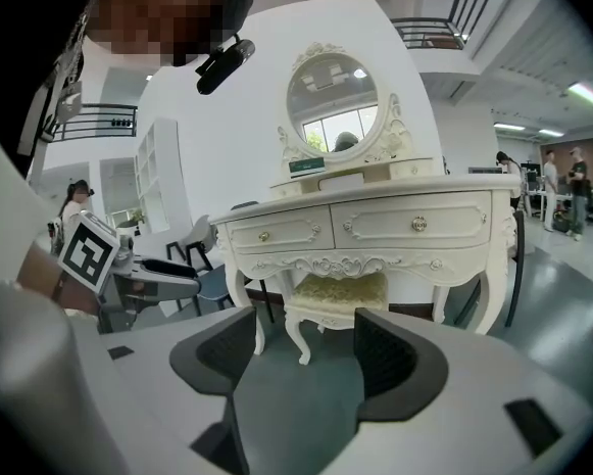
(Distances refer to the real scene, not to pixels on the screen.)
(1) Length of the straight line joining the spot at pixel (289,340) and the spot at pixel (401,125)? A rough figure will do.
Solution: 113cm.
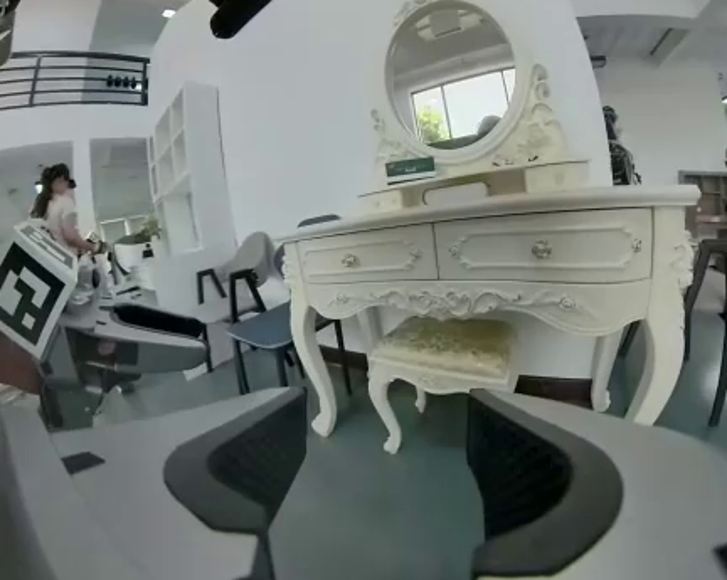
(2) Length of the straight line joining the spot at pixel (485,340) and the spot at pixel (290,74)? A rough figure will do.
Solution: 127cm.
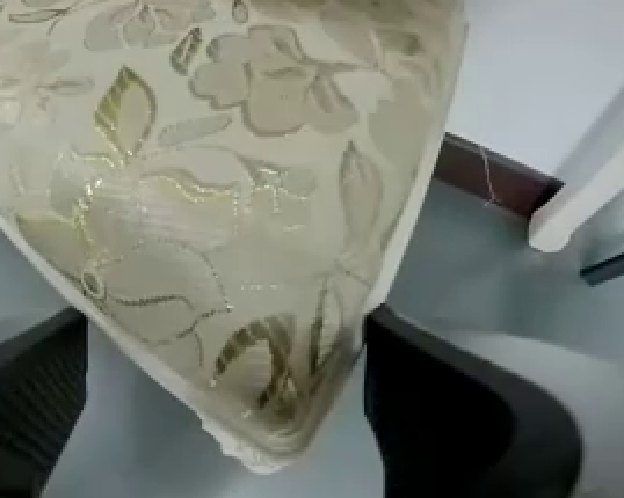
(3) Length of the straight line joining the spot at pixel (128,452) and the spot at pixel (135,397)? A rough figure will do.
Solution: 6cm.
